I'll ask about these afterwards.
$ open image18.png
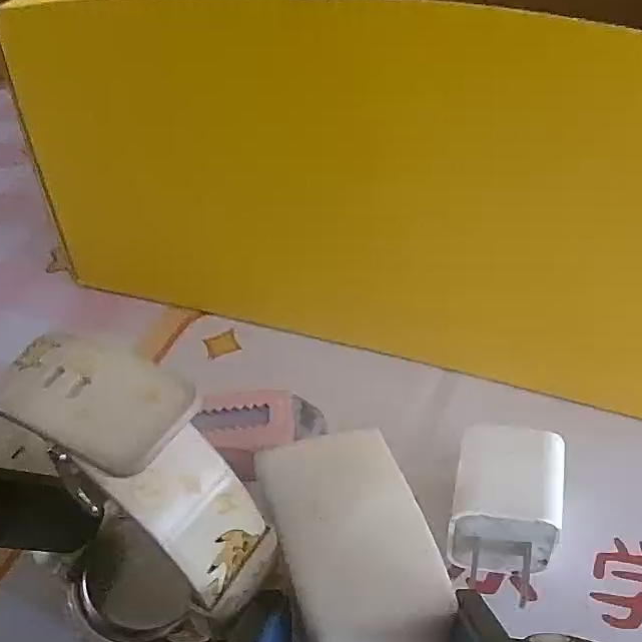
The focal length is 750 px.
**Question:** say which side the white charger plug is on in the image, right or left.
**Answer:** right

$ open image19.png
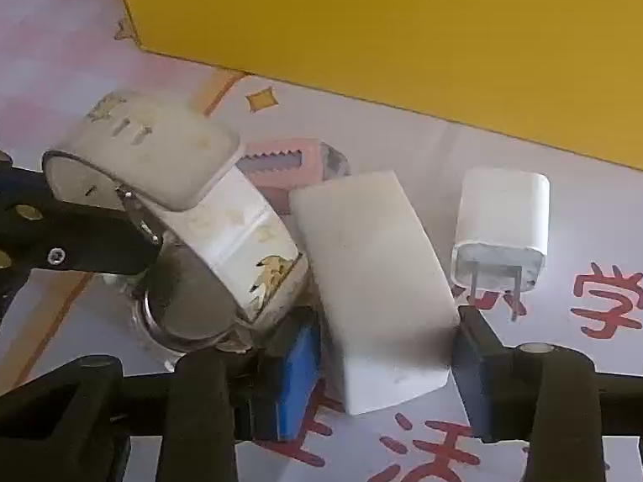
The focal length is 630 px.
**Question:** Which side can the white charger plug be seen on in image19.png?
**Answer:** right

